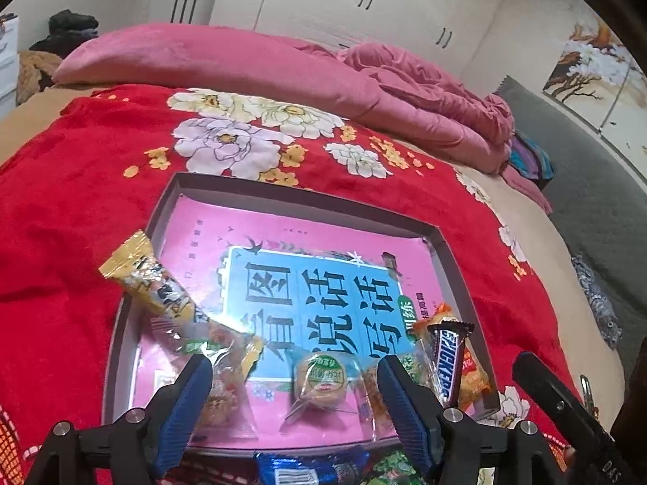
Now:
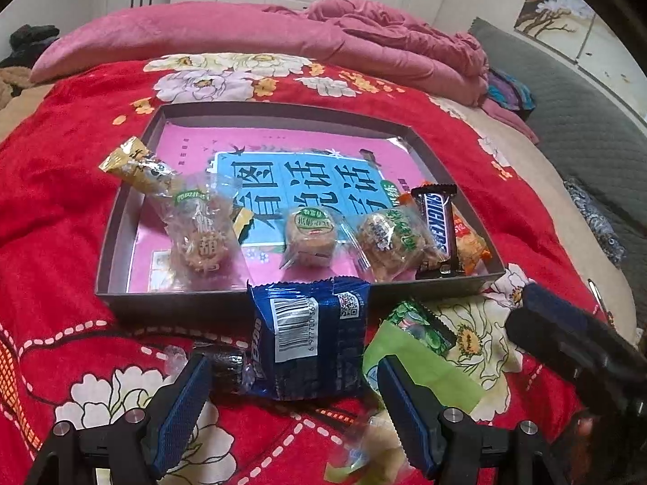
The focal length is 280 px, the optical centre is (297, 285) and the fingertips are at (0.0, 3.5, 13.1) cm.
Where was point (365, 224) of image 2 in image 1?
[375, 371]
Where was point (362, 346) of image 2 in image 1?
out of view
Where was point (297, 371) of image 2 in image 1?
out of view
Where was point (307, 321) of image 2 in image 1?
out of view
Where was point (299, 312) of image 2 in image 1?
out of view
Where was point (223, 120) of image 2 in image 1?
[242, 201]
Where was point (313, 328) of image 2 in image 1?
out of view
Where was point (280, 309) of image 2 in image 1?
[283, 483]
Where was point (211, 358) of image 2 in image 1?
out of view
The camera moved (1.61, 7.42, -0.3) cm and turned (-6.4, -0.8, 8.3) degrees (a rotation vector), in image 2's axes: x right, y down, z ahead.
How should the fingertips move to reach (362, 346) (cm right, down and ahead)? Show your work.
Same point in image 1: out of view, so can't triangulate
Depth by eye ≈ 14.0 cm
Right of the camera ≈ 3.4 cm
Down from the camera ≈ 3.1 cm
Offset = (right, down, depth) - fingertips = (3.4, 3.1, 14.0) - (0.0, 3.5, 13.1) = (3.4, -0.4, 0.9) cm
Between the fingers? maybe
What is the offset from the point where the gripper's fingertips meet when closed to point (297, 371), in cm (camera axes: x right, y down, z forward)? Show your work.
Same point in image 1: out of view, so can't triangulate
Depth by eye ≈ 13.1 cm
Right of the camera = (x - centre x) * depth / focal length = (297 - 297) * 13.1 / 280 = 0.0 cm
Down from the camera = (y - centre y) * depth / focal length = (371 - 285) * 13.1 / 280 = 4.0 cm
Offset = (right, down, depth) - fingertips = (0.0, 4.0, 13.1) - (0.0, 3.5, 13.1) = (0.0, 0.5, 0.0) cm
Between the fingers? yes
